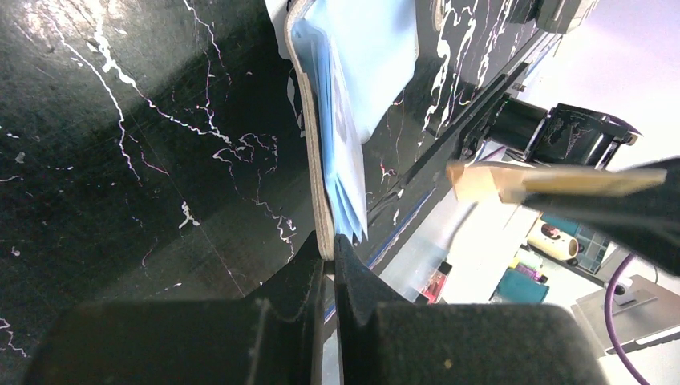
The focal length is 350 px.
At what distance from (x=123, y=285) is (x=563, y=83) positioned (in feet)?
2.603

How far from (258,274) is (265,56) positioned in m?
0.126

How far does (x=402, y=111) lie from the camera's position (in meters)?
0.255

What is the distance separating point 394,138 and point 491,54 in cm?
17.8

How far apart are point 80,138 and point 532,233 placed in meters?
3.116

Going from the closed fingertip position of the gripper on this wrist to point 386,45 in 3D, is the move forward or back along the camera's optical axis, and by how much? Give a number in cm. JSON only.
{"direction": "forward", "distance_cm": 3.0}

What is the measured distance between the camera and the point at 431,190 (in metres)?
0.433

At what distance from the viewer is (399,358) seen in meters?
0.030

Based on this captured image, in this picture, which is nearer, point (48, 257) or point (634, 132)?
point (48, 257)

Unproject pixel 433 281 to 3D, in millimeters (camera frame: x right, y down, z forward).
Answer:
(252, 215, 873)

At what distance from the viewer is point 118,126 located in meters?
0.102

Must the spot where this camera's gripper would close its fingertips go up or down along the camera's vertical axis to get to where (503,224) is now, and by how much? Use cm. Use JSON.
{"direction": "down", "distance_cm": 4.4}

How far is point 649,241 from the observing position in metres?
0.136

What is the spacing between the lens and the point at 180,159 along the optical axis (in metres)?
0.125

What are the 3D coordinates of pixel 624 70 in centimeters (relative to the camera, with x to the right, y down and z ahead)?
(50.0, -21.5, 58.8)

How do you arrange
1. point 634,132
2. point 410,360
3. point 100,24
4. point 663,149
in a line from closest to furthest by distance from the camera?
point 410,360 < point 100,24 < point 634,132 < point 663,149

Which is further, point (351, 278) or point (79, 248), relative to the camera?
point (79, 248)

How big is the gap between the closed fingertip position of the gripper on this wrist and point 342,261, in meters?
0.045

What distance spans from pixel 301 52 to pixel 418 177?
27.0cm

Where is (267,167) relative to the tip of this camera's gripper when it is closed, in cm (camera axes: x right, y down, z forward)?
(-2.9, -3.1, 1.6)

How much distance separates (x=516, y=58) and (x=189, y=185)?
46.7 centimetres

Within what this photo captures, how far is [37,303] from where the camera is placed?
10.9 centimetres

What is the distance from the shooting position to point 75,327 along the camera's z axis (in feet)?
0.106

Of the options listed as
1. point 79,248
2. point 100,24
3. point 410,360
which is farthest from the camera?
point 79,248

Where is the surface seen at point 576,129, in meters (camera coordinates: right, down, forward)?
(0.281, -0.077, 0.396)

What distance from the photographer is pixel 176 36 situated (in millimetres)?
103

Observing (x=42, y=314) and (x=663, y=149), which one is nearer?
(x=42, y=314)
